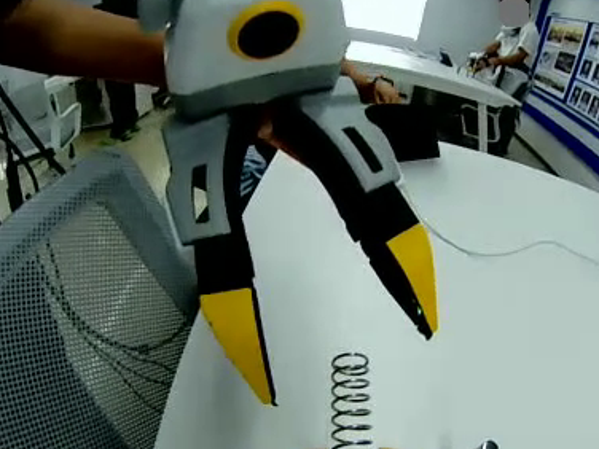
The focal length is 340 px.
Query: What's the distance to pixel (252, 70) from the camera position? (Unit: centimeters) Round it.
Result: 13 cm
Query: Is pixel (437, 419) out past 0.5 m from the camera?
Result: No
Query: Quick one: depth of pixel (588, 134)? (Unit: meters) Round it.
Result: 2.25 m
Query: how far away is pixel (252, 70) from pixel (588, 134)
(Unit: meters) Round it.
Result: 3.53 m
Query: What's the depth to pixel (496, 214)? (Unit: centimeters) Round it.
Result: 48 cm
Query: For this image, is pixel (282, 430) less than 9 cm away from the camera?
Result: No
